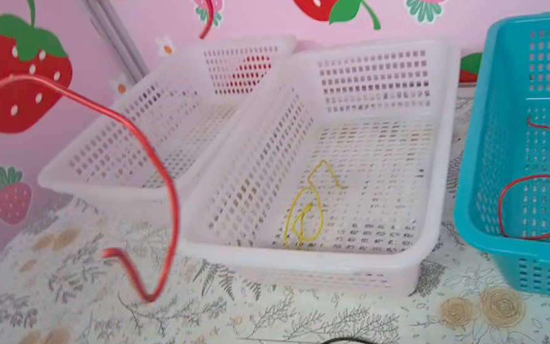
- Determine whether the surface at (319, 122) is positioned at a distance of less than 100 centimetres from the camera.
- Yes.
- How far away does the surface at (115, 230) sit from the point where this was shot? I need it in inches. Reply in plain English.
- Looking through the camera, the surface at (115, 230) is about 26.3 inches away.
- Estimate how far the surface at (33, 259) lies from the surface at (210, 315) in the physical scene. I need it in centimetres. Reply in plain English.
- In the real scene, the surface at (210, 315) and the surface at (33, 259) are separated by 34.0 centimetres, point to point.
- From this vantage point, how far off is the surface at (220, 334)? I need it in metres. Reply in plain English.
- The range from the camera to the surface at (220, 334) is 0.465 metres.
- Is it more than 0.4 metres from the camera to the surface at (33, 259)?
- Yes.
